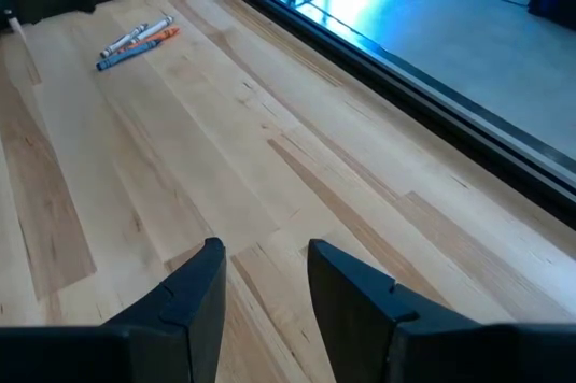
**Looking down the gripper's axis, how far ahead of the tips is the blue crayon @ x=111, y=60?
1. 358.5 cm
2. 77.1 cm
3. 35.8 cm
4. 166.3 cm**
3

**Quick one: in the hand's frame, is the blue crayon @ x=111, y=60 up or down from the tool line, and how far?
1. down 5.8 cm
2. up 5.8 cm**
2

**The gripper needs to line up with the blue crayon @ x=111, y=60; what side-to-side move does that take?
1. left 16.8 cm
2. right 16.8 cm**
1

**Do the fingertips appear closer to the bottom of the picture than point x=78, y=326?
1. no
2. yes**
1

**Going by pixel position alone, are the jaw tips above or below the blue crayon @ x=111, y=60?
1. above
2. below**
2

